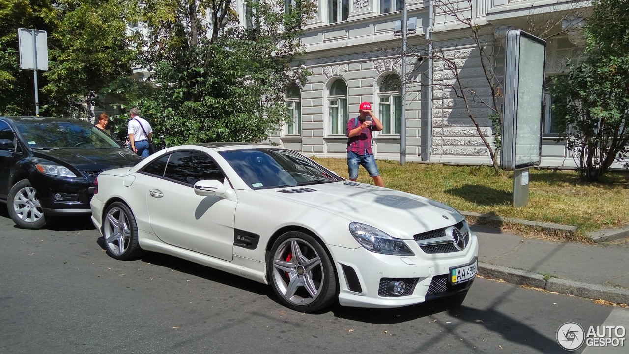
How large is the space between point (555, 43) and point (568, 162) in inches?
140

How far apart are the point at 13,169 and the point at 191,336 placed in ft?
19.0

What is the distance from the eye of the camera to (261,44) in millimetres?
14875

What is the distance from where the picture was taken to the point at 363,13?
19156mm

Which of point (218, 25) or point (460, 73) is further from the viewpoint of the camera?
point (460, 73)

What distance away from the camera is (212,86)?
36.9 ft

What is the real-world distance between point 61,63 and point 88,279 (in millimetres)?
15574

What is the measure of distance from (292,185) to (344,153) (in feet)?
49.7

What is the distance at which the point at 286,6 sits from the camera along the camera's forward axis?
21453 mm

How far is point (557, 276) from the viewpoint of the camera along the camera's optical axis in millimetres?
5469

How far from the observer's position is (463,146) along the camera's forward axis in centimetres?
1692

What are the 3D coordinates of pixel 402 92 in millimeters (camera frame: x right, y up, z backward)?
(2844, 2733, -16453)

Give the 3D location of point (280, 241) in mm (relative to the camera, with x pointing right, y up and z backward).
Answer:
(-303, -576, -4586)

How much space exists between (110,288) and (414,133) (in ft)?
47.6

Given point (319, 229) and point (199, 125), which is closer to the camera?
point (319, 229)

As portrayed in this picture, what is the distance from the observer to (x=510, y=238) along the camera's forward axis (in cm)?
711

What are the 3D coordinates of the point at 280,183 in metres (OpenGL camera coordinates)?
(-0.35, -0.07, -5.33)

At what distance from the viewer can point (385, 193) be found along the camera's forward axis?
539cm

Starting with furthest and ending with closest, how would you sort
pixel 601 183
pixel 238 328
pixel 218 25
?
pixel 218 25, pixel 601 183, pixel 238 328

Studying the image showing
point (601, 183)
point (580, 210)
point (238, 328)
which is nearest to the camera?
point (238, 328)

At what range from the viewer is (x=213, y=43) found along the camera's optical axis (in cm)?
1120

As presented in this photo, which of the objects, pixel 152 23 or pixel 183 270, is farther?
pixel 152 23

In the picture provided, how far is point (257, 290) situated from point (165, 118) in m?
7.22
